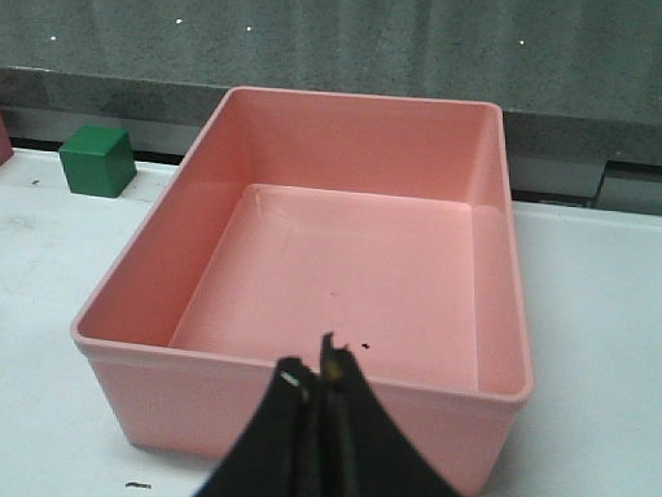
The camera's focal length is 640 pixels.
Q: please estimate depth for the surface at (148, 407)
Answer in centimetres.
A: ~36.3 cm.
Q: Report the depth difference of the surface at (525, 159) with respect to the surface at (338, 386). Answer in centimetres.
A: ~49.9 cm.
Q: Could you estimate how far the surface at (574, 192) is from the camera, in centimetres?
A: ~61.1 cm.
